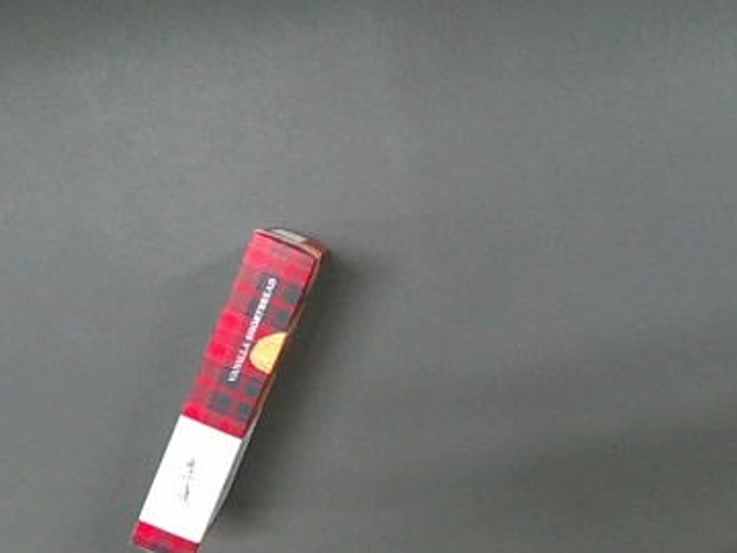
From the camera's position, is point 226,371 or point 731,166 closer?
point 226,371

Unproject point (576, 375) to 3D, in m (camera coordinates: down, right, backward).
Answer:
(0.071, 0.148, -0.566)

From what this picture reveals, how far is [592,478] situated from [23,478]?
418 mm

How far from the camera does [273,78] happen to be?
55.0cm

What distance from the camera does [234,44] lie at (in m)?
0.55

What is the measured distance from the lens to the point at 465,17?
54.8 centimetres

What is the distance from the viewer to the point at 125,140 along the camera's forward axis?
551 mm

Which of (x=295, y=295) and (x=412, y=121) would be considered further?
(x=412, y=121)

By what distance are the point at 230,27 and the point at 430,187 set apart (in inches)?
6.81

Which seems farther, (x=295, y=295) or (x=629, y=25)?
(x=629, y=25)

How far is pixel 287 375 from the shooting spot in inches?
22.52

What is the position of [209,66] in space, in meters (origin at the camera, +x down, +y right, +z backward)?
(-0.142, -0.108, -0.548)

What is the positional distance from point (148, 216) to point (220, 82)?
0.341 feet

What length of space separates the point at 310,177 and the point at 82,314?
18.9 centimetres

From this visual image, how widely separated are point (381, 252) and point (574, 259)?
134mm

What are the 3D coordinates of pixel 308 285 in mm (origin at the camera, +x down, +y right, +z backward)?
(6, -38, -491)

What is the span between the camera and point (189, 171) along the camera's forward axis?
1.816ft

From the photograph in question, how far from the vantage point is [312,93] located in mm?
552

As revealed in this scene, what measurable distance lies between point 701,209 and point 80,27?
44.2cm

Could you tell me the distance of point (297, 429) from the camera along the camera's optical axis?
1.863 ft

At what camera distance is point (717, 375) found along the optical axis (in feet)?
1.86
